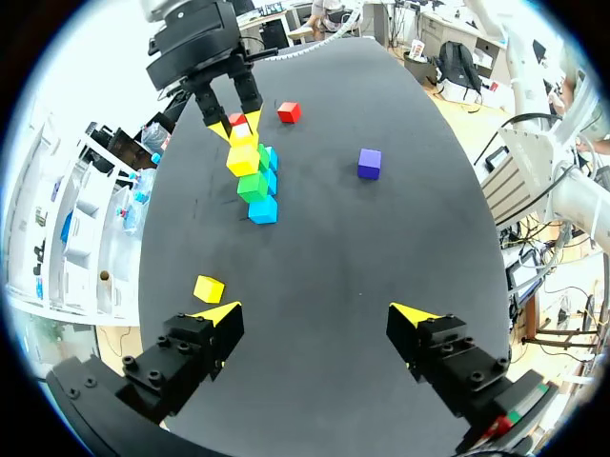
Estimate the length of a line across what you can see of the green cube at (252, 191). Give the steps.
Physical span ≈ 3.5 cm
Edges: (248, 175), (256, 201)
Apparent span = √((256 - 248)² + (201 - 175)²) = 27 px
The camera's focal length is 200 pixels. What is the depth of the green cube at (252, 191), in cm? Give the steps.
Distance = focal length · physical span / apparent span = 200 · 3.5 / 27 = 25.9 cm
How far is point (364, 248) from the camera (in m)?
0.25
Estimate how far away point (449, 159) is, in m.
0.26
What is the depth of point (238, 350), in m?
0.24
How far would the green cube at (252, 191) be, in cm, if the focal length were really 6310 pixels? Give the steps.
Distance = focal length · physical span / apparent span = 6310 · 3.5 / 27 = 818.0 cm
